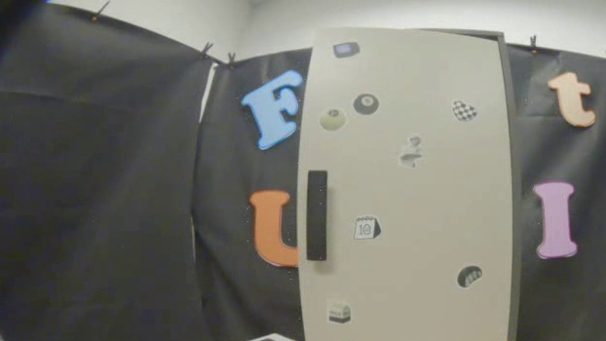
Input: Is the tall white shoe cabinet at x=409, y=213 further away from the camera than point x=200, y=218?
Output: No.
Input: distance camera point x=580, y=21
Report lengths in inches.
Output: 36.9 in.
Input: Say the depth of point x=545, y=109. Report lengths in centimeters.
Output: 88.1 cm.
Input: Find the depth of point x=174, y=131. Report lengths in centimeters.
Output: 117.6 cm.
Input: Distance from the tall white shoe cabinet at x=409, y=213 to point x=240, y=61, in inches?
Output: 47.4 in.
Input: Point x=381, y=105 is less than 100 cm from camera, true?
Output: Yes.
